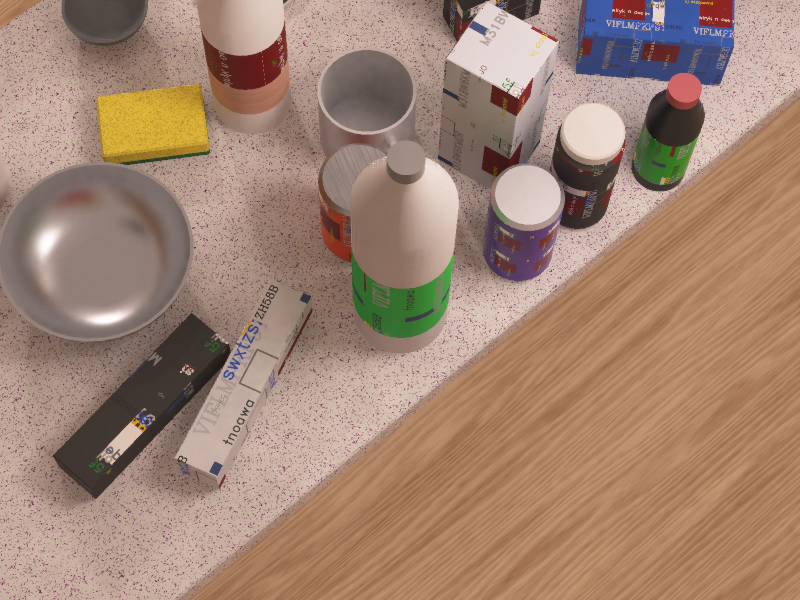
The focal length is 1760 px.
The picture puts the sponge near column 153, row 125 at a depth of 168 cm.
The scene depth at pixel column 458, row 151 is 166 cm.
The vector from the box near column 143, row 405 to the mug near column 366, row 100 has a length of 38 cm.
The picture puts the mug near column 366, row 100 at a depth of 172 cm.
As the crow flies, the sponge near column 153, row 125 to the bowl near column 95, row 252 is 14 cm.
